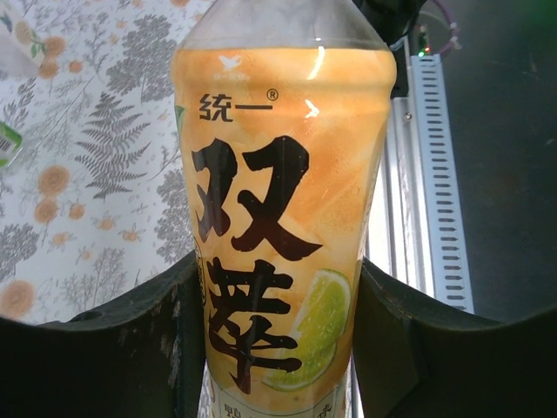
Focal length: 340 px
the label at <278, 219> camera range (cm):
8
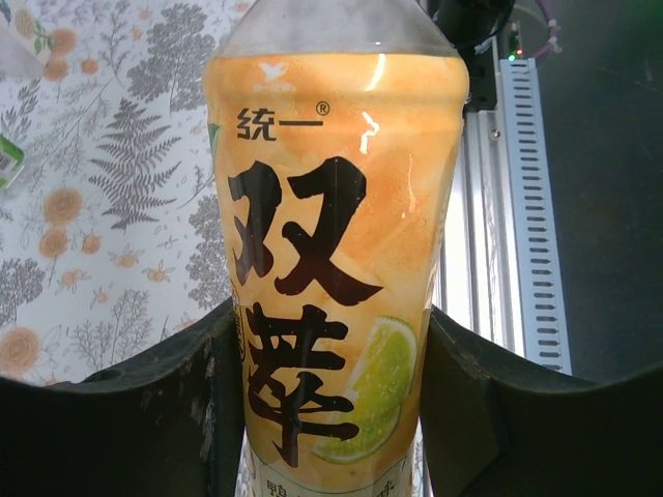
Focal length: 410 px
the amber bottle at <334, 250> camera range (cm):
8
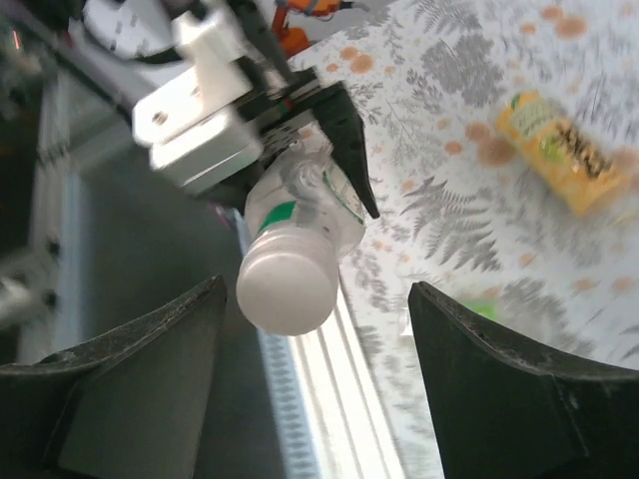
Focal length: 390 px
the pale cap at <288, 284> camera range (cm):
15
